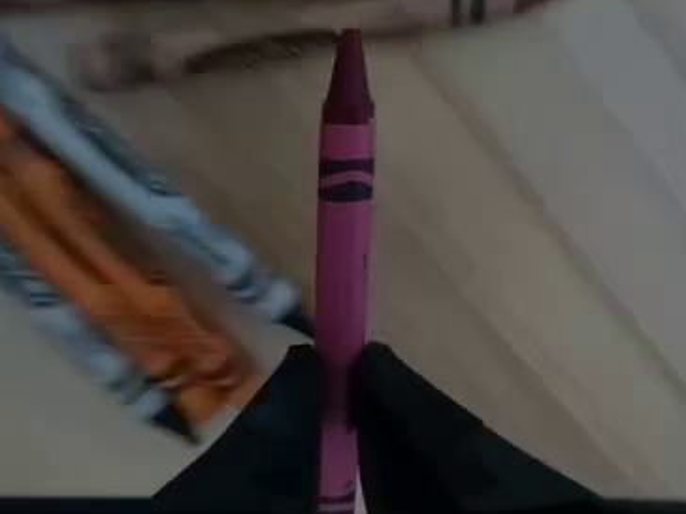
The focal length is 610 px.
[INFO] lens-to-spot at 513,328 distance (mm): 135
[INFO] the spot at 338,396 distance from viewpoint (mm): 99
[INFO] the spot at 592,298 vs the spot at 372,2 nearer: spot at 372,2
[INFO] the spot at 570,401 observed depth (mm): 142
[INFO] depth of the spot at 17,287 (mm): 110
